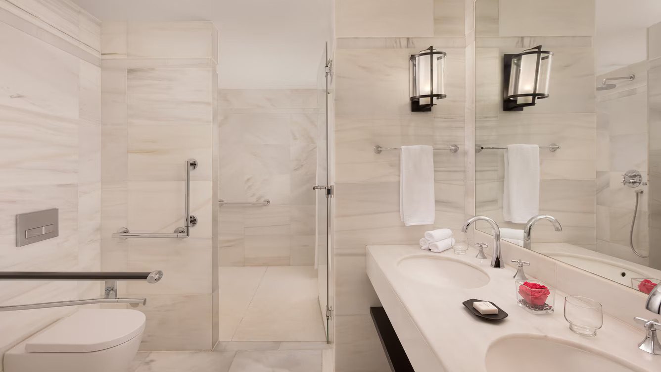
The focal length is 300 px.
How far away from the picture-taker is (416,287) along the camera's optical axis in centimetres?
113

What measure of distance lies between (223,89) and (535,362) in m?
3.99

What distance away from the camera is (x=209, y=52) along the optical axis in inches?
82.4

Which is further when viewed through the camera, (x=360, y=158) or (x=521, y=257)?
(x=360, y=158)

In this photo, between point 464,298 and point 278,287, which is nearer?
point 464,298

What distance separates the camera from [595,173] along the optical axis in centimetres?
96

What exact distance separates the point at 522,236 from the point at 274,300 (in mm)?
2296

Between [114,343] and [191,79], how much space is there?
1.62 m

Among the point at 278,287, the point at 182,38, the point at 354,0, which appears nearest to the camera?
the point at 354,0

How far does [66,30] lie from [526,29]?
2473mm

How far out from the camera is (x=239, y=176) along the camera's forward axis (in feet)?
12.7

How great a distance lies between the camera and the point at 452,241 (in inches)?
65.3

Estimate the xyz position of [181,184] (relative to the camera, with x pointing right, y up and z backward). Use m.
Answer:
(-1.04, 0.01, -2.12)

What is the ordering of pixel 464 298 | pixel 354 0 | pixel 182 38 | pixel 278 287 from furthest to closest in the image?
pixel 278 287
pixel 182 38
pixel 354 0
pixel 464 298

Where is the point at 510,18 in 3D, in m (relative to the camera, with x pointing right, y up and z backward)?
(0.82, 0.76, -1.38)

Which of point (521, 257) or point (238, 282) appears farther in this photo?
point (238, 282)

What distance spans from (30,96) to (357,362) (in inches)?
90.4

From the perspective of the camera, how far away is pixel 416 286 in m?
1.14

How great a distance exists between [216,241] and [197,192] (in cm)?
40

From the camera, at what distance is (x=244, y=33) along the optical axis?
2307mm

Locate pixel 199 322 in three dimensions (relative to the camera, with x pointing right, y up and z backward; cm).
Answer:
(-92, -96, -214)

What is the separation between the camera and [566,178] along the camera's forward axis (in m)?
1.09

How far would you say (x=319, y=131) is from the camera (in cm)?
275
